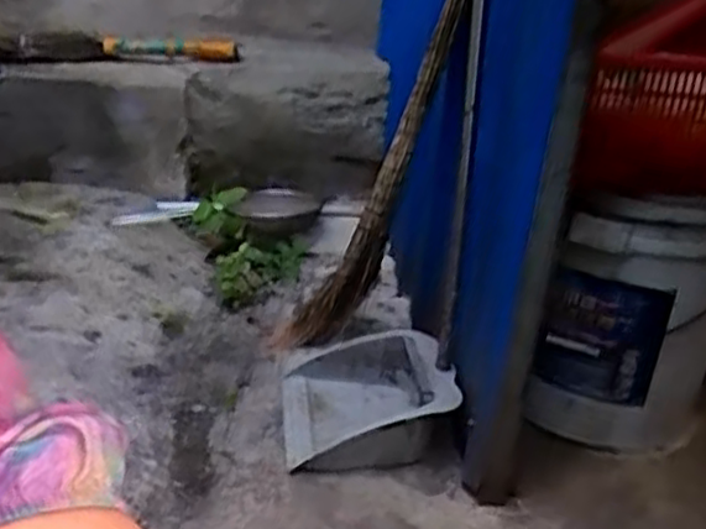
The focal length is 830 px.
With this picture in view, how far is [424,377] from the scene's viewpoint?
128.3cm

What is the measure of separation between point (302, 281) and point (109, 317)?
44.2 cm

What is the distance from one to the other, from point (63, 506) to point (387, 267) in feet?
5.083

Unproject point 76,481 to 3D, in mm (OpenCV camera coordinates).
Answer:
(-92, 72, 273)

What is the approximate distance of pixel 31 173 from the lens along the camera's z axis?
199.1cm

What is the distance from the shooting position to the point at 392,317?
160.8 centimetres

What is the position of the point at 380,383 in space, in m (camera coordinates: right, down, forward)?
(0.044, 0.193, 1.337)

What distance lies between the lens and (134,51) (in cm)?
202.8

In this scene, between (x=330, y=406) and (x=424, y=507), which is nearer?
(x=424, y=507)

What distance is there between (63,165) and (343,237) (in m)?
0.699

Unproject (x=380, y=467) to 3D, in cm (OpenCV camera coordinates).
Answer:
(3.9, 29.6, 120.2)

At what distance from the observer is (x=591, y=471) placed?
1.242m

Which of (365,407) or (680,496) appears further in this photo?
(365,407)

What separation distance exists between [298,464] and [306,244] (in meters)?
0.813

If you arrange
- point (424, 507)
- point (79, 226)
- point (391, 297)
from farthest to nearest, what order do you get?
point (79, 226) > point (391, 297) > point (424, 507)

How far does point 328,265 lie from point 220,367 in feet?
1.425

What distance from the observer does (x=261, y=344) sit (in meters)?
1.558

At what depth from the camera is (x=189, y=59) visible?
6.819 feet

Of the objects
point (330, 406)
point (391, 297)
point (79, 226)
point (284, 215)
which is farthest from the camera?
point (284, 215)

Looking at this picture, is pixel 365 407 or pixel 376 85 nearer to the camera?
pixel 365 407

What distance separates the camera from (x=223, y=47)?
2085mm

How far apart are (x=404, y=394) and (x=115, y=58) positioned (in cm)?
120.4

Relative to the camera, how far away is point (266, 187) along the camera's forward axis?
2.075 meters
